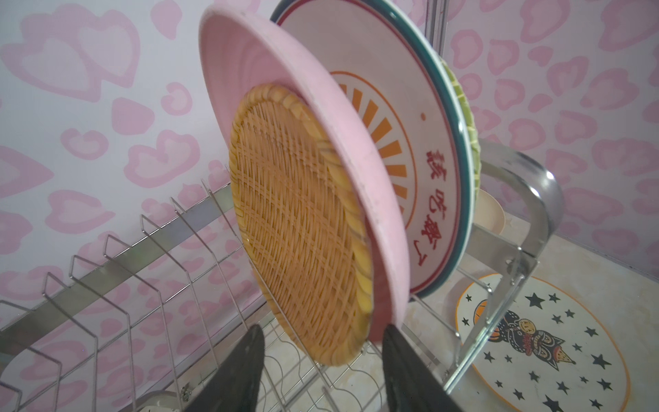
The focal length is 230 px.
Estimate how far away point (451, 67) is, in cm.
55.2
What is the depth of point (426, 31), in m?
0.523
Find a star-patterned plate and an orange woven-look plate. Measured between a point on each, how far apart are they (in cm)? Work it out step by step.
Star-patterned plate: at (550, 362), depth ≈ 36.7 cm
Orange woven-look plate: at (298, 210), depth ≈ 15.4 cm
Gap in the image plane ≈ 44.6 cm
Depth gap = 36.7 − 15.4 = 21.3 cm
Distance = √(gap in the image plane² + depth gap²) = √(44.6² + 21.3²) = 49.4 cm
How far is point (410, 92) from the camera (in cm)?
10.1
